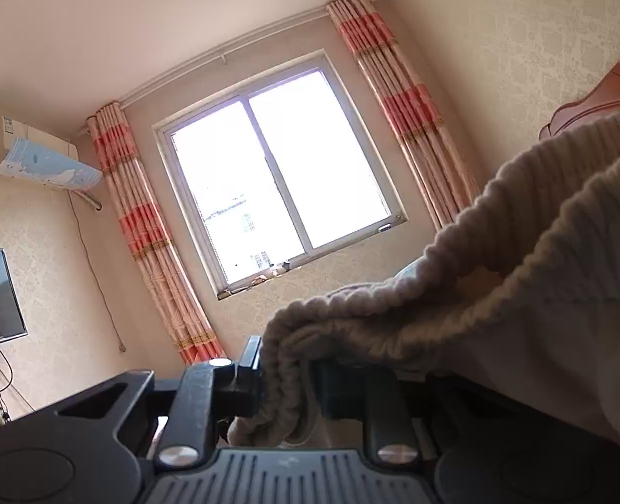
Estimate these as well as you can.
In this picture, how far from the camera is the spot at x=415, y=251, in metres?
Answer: 2.453 metres
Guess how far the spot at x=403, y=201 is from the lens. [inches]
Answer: 97.0 inches
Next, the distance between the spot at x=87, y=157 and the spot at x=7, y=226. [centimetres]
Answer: 108.2 centimetres
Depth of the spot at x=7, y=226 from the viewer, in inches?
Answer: 59.8 inches
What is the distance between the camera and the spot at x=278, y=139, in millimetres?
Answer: 2586 millimetres
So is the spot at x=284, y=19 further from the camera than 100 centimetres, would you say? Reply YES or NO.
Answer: YES
